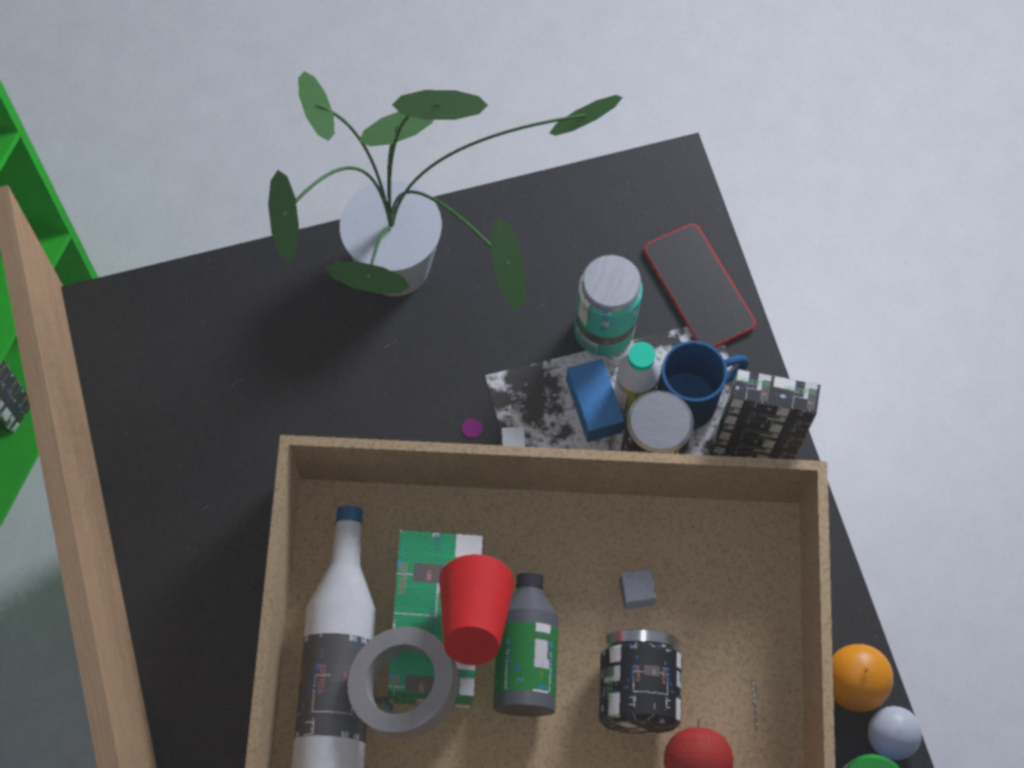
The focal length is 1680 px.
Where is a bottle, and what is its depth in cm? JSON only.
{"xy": [527, 653], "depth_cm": 180.2}
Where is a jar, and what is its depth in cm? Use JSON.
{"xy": [608, 305], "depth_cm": 188.2}
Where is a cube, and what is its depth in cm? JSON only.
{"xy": [637, 589], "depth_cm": 186.4}
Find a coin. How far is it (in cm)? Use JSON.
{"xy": [472, 428], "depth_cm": 197.2}
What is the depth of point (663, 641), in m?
1.797
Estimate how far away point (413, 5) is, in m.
3.209
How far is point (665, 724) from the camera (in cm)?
177.7
